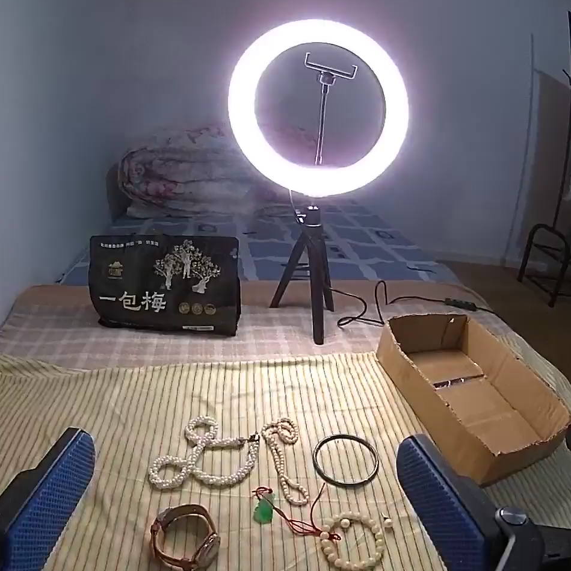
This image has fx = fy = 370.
Tell me: the brown watch or the rack, which is nearer the camera?
the brown watch
What's the actual width across the black printed bag? Answer in inches. Roughly is fine.
6 inches
The black printed bag is how far from the camera? Answer in inches. Roughly is fine.
21 inches
